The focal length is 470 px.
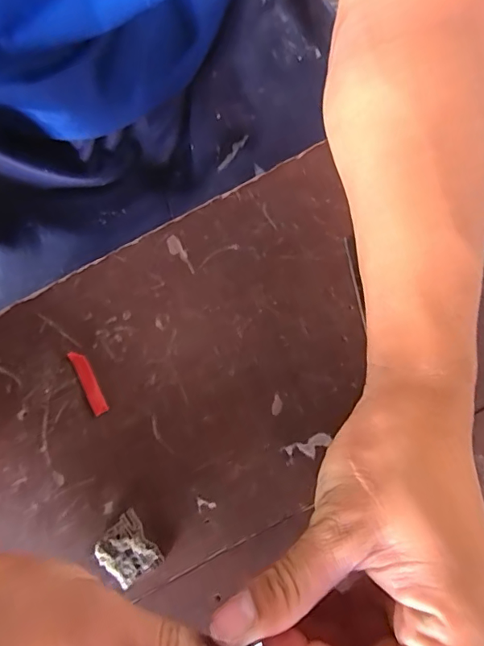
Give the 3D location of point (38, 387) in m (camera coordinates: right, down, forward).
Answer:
(-0.110, 0.035, 0.257)

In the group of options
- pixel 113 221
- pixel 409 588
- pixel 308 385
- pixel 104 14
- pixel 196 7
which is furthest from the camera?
pixel 113 221

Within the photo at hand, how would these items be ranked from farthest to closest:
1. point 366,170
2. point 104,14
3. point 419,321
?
1. point 104,14
2. point 366,170
3. point 419,321

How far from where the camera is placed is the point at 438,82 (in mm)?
211

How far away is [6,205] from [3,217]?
0.012 meters

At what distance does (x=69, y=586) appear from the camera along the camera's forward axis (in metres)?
0.183

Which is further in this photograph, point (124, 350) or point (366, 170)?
point (124, 350)

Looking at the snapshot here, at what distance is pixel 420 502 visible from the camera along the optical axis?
0.170 m

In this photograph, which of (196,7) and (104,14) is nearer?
(104,14)

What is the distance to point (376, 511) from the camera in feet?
0.574

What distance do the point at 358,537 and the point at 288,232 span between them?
15.7cm

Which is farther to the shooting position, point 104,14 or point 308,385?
point 104,14

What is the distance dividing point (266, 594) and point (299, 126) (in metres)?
0.349

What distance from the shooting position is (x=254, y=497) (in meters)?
0.239

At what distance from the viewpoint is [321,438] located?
9.56 inches

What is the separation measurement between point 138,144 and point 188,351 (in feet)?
0.844

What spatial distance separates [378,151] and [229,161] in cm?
20.6

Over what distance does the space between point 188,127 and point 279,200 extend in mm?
193

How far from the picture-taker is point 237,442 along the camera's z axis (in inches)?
9.60

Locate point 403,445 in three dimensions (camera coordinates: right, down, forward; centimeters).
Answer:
(6.0, 4.6, 18.0)

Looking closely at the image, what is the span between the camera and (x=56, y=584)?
0.603ft

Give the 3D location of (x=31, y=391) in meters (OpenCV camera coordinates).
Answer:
(-0.113, 0.037, 0.257)

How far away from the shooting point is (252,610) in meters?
0.174
